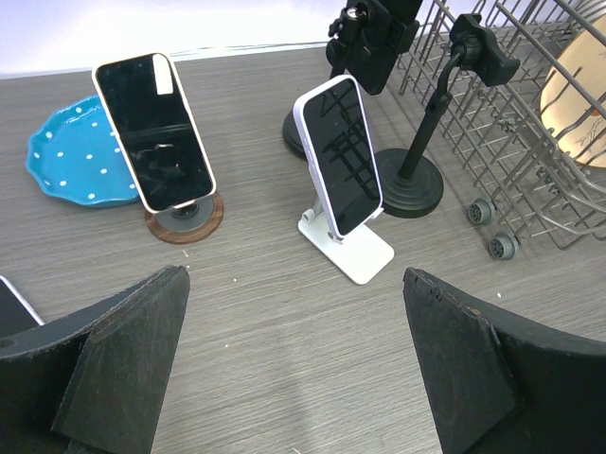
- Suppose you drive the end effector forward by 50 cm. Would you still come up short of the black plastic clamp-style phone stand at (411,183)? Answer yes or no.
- no
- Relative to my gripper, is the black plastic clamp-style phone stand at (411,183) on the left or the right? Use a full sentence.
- Measured against the claw, the black plastic clamp-style phone stand at (411,183) lies right.
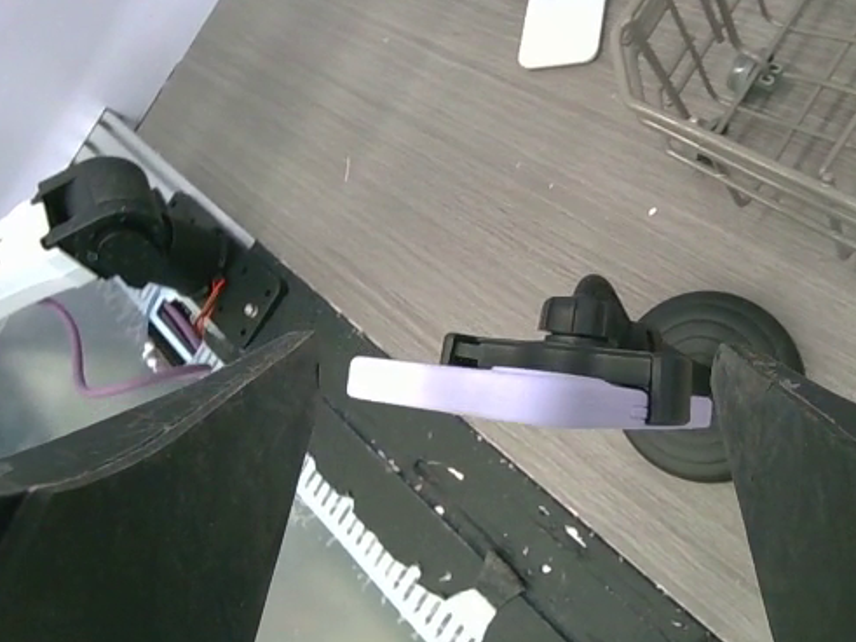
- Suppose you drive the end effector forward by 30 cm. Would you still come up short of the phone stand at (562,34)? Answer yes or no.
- yes
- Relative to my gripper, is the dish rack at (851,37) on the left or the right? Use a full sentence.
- Measured against the claw, the dish rack at (851,37) lies right.
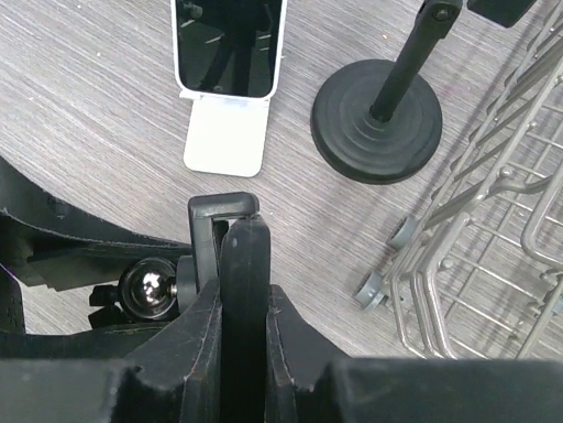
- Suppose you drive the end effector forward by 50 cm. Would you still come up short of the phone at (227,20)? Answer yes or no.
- no
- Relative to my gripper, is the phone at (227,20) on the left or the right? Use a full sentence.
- Measured against the claw, the phone at (227,20) lies left.
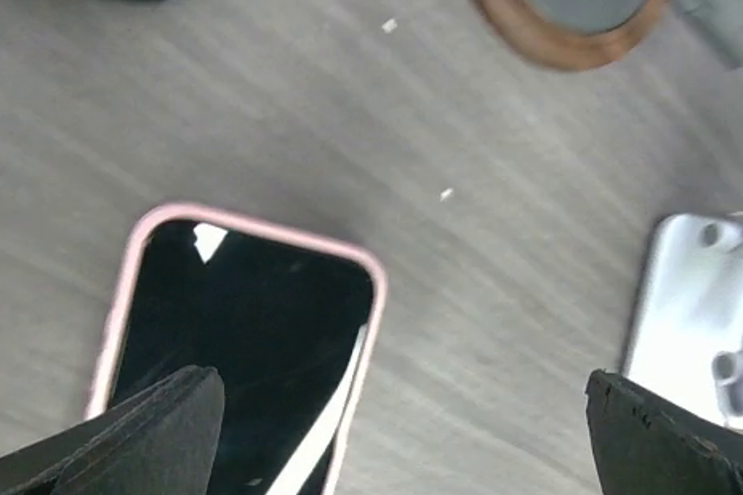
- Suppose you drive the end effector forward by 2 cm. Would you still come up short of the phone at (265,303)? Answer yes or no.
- yes
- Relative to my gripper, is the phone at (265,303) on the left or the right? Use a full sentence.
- Measured against the claw, the phone at (265,303) lies left.
